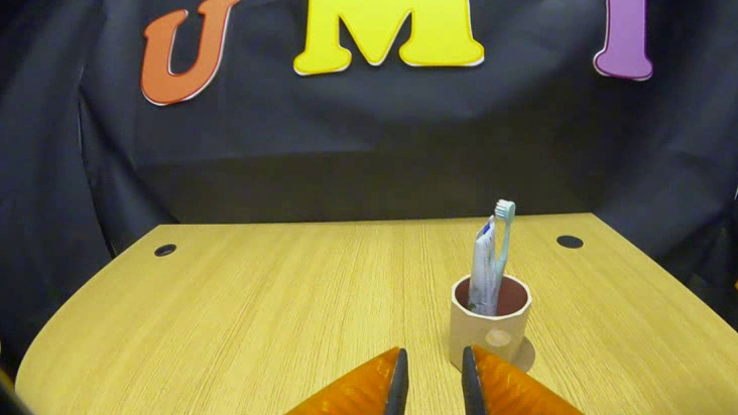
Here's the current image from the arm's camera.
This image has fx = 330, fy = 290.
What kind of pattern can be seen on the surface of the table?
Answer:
The tabletop has a fine, streaky wood-grain pattern.
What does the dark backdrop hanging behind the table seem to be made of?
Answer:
Black fabric or plastic sheeting
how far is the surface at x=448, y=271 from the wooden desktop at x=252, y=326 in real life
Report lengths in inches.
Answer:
approximately 11.1 in
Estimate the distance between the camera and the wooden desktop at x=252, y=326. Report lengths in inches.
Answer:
approximately 14.2 in
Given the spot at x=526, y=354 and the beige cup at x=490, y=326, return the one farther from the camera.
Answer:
the spot at x=526, y=354
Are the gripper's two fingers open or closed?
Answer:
Open
